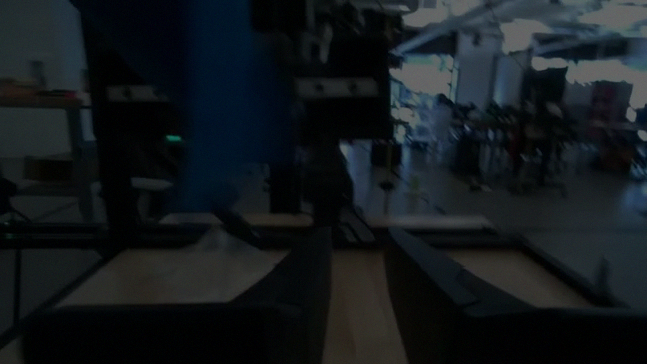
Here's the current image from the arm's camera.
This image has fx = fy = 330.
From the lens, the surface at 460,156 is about four hundred seventy-seven centimetres away.
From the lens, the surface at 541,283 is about fifty centimetres away.
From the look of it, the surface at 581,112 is four hundred eighty-seven centimetres from the camera.
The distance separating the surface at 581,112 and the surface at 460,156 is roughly two hundred centimetres.
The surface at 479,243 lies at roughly sixty-one centimetres from the camera.
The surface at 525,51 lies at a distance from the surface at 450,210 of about three hundred twenty-five centimetres.
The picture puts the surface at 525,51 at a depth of four hundred eighty-eight centimetres.
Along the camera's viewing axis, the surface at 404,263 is eight centimetres out.
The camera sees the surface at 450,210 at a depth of three hundred thirty-three centimetres.
